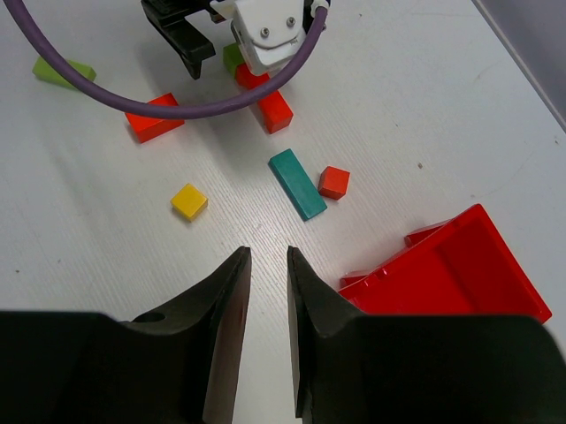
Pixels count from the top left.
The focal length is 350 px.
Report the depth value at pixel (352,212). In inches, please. 15
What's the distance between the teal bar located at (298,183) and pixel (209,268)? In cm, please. 12
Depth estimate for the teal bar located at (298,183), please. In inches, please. 14
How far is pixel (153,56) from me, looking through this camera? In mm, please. 374
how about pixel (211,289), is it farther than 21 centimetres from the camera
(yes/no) no
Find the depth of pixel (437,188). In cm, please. 40
